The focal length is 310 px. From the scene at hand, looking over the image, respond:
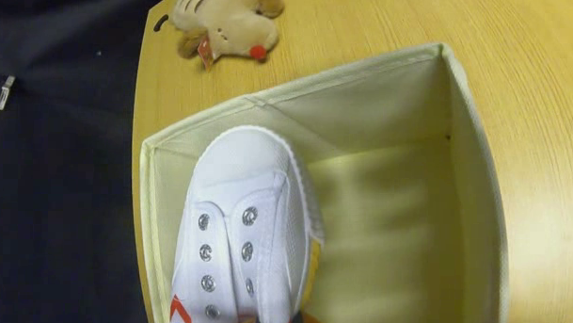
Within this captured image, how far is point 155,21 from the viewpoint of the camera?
58.3 cm

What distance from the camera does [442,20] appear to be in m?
0.282

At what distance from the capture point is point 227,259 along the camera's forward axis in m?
0.140

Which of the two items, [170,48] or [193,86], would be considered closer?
[193,86]

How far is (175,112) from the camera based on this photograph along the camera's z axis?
18.01 inches

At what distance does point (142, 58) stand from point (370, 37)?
0.464 metres

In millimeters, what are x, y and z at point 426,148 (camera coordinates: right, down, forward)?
(127, -17, 261)

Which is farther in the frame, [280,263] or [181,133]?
[181,133]

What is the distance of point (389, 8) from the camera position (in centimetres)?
31.6

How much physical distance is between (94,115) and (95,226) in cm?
37.0

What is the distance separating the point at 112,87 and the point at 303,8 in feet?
2.320

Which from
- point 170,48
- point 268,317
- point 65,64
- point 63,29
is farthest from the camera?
point 65,64

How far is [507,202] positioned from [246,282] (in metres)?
0.238

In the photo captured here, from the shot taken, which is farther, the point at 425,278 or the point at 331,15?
the point at 331,15

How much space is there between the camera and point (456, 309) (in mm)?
214

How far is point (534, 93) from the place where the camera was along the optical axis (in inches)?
8.79

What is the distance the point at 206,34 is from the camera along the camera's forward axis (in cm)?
35.8

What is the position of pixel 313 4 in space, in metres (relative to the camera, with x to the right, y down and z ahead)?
(0.037, -0.249, 0.371)

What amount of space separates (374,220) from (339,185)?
0.051 meters

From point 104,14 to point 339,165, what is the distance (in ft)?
2.534

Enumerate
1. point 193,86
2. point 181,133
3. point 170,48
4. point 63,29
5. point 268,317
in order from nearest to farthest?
1. point 268,317
2. point 181,133
3. point 193,86
4. point 170,48
5. point 63,29

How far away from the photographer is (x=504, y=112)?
9.39 inches

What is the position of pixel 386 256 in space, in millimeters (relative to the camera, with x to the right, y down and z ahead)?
(92, 97, 258)
